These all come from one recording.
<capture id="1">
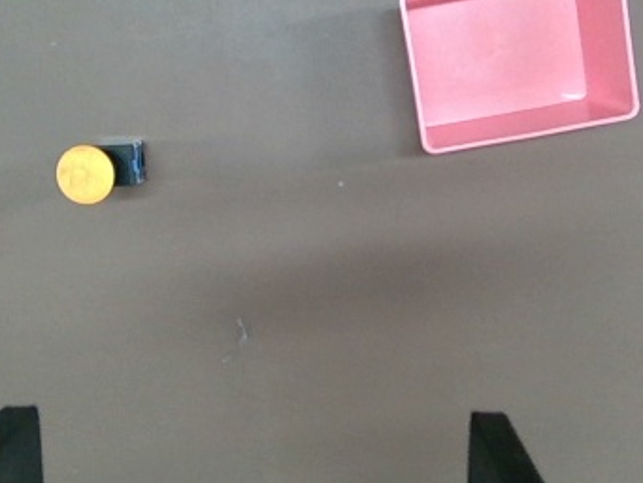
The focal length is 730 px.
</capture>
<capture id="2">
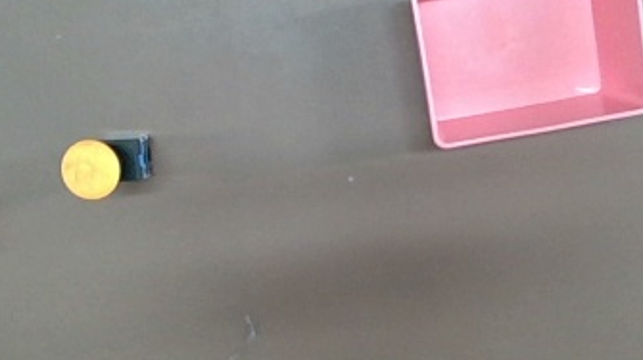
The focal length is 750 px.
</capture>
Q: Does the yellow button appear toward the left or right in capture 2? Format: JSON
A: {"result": "left"}
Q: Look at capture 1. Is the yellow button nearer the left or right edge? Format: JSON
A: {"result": "left"}
